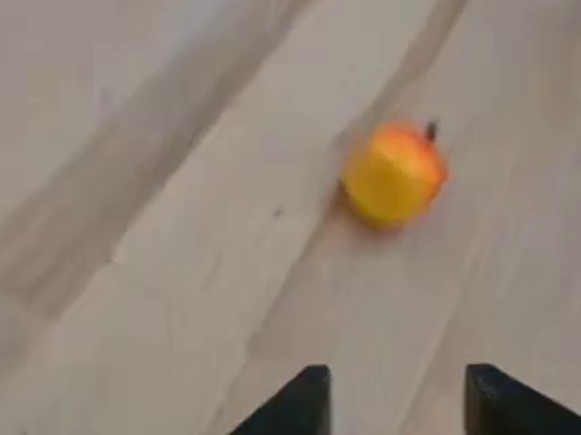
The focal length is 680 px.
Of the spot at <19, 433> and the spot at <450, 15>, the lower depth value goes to the spot at <19, 433>.
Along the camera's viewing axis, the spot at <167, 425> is 172 millimeters out.
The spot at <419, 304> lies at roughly 208 millimeters from the camera.
